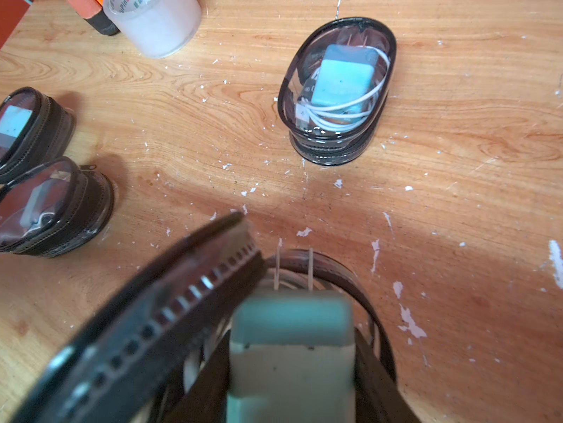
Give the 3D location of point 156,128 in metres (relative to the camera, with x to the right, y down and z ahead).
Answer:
(-0.132, -0.082, 0.258)

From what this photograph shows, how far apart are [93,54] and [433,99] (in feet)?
1.40

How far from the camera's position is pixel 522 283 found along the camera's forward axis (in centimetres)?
13.5

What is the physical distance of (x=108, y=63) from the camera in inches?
12.48

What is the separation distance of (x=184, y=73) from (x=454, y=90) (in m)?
0.27

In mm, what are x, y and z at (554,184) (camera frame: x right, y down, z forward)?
(177, -16, 143)

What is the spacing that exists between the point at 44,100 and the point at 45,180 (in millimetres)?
114

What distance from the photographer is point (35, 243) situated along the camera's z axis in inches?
8.34

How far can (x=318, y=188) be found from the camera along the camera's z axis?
188mm

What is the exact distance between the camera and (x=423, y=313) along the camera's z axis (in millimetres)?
146

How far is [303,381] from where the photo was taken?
7.1cm

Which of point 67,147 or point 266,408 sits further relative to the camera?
point 67,147

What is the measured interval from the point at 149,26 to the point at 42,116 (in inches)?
5.82

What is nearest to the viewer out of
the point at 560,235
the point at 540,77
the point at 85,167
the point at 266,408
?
the point at 266,408

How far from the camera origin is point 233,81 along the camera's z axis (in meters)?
0.25

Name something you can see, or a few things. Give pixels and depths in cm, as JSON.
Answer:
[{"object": "open pouch", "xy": [384, 343], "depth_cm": 13.1}, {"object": "packed pouch", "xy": [335, 88], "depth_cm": 17.5}]

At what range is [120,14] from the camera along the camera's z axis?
0.25m

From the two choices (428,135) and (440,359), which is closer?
(440,359)
